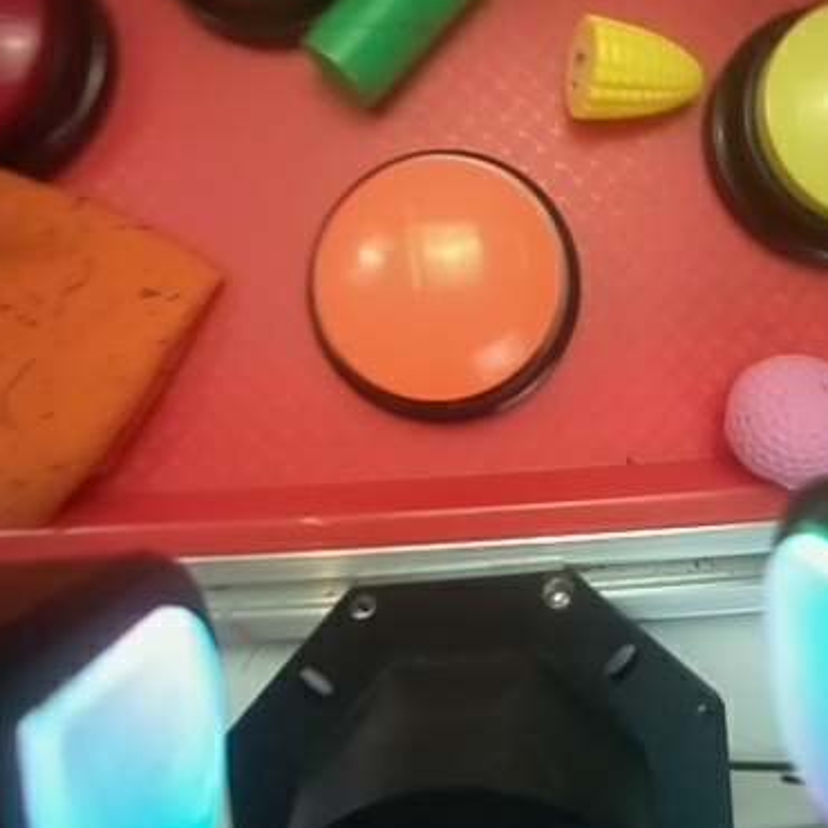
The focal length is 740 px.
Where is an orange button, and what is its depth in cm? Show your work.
Position in the image: (444, 260)
Endpoints: (312, 285), (576, 285)
Size in pixels = 576 - 312 = 264 px
Real size ~ 7.8 cm
Distance from the camera = focal length * real size / size in pixels = 740 * 7.8 / 264 = 21.9 cm
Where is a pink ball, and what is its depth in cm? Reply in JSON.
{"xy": [793, 406], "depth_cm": 20.9}
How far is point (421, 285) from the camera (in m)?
0.214
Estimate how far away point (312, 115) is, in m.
0.254
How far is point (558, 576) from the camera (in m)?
0.226
